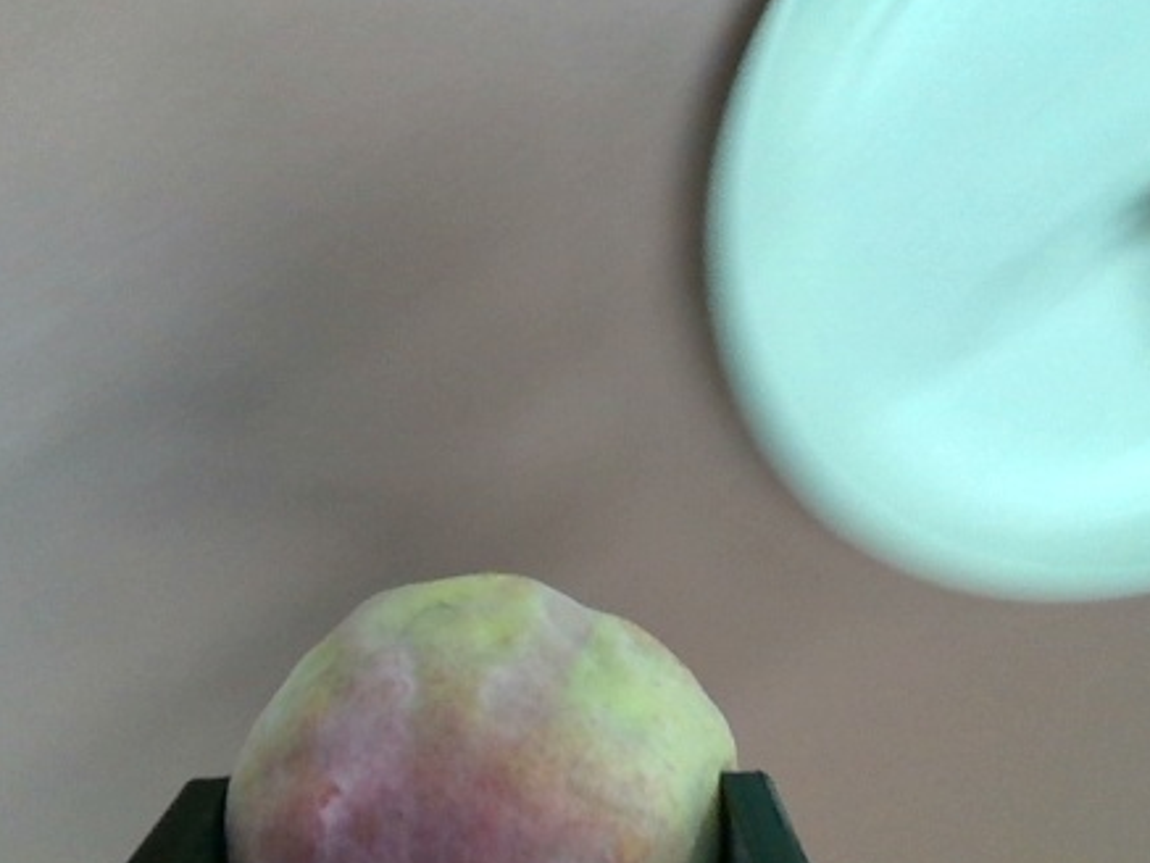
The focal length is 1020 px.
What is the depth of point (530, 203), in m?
0.270
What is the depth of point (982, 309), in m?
0.279
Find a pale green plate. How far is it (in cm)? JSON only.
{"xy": [998, 353], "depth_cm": 28.4}
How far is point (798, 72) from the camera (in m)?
0.248
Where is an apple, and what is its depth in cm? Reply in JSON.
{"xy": [472, 816], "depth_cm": 12.0}
